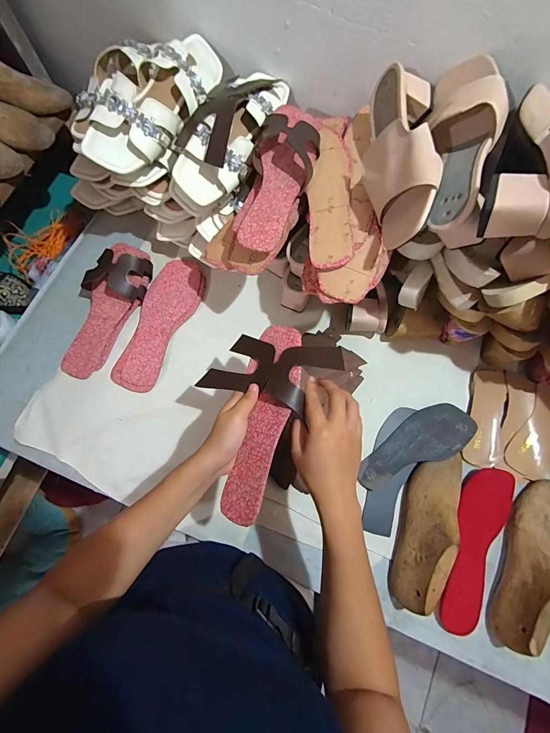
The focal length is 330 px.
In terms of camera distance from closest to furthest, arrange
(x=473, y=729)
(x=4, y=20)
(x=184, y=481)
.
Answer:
1. (x=184, y=481)
2. (x=4, y=20)
3. (x=473, y=729)

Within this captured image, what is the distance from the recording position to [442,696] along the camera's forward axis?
1.100m

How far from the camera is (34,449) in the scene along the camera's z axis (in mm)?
528

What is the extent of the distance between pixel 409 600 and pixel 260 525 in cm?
22.8

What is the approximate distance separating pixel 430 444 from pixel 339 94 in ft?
1.912

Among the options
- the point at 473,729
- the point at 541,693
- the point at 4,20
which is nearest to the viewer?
the point at 541,693

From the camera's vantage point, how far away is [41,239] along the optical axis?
76.8 centimetres

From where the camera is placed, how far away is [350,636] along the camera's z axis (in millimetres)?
323

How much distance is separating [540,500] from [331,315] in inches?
17.62

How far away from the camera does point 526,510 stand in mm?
508

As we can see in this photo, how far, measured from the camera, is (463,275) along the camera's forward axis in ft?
1.386

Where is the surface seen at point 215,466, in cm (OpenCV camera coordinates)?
(-6.7, 11.2, 36.5)

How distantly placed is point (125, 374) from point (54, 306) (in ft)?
0.644

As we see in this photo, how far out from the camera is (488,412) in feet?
1.840

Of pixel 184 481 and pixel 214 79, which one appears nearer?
pixel 184 481

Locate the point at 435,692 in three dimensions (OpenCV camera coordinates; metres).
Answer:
(0.542, 1.100, 1.102)

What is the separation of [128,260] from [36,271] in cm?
35.9

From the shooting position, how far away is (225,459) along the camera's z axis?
0.369 meters

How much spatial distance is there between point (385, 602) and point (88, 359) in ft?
1.976

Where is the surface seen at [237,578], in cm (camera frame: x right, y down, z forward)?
(-4.5, 25.4, 39.1)

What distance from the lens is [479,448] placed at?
1.802ft

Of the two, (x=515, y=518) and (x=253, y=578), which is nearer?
(x=253, y=578)

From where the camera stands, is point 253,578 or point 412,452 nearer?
point 253,578
